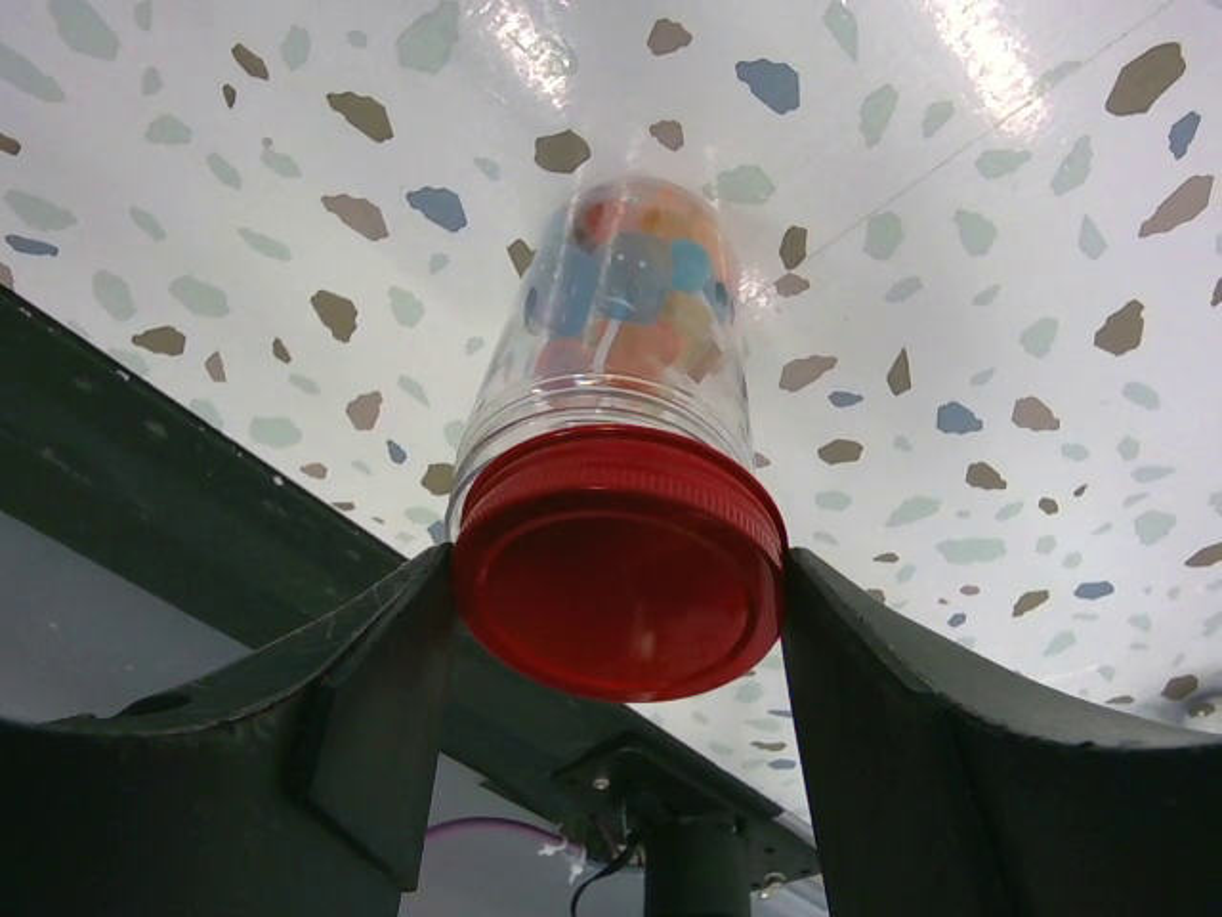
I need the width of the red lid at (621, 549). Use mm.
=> About 58mm across.
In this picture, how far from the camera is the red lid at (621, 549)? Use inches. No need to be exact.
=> It's about 6in away.
